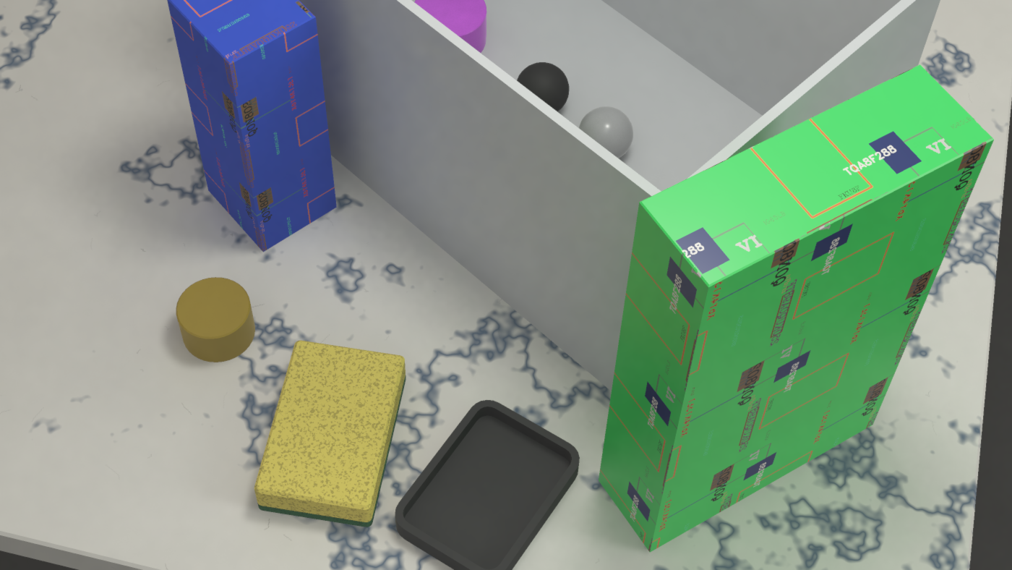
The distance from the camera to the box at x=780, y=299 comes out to 32.2 in.
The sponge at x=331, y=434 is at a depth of 40.0 in.
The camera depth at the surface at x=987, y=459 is 70.0 in.
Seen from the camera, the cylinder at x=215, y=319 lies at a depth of 41.6 in.
